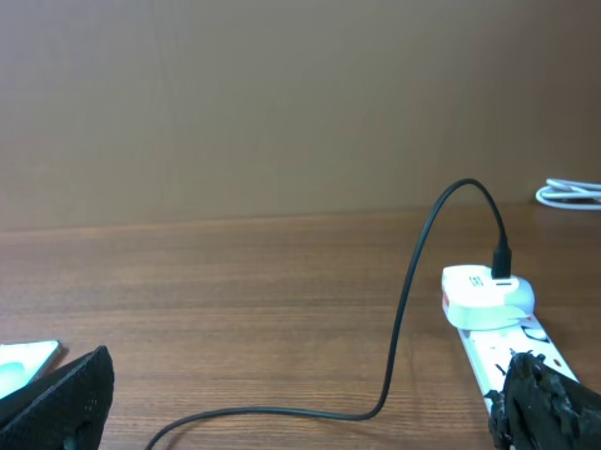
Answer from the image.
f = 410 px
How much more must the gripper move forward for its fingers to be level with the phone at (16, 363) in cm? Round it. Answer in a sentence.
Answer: Moving straight along its axis, the tool tip reaches the level of the phone at (16, 363) after 20 cm.
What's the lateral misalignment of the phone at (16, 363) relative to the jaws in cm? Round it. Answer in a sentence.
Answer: The left/right displacement of the phone at (16, 363) relative to the tool tip is 26 cm to the left.
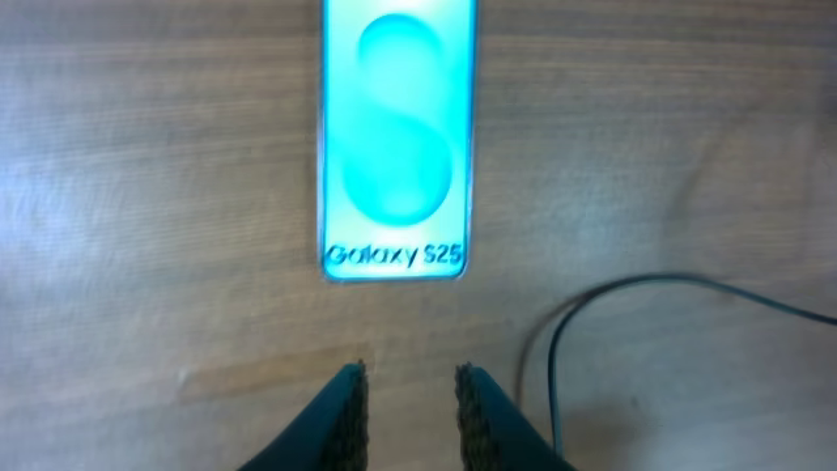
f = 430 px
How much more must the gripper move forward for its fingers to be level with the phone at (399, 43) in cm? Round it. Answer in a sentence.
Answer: Moving straight along its axis, the tool tip reaches the level of the phone after 14 cm.
